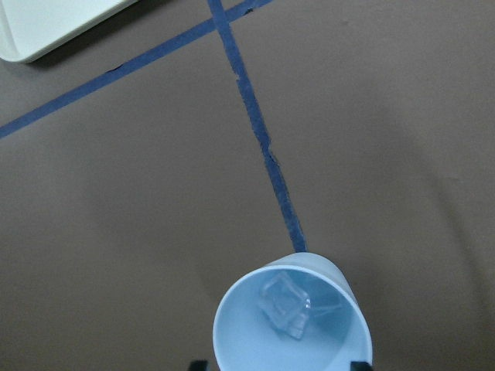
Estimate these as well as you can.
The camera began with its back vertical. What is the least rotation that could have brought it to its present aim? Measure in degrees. 75
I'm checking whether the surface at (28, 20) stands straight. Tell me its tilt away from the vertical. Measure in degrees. 88
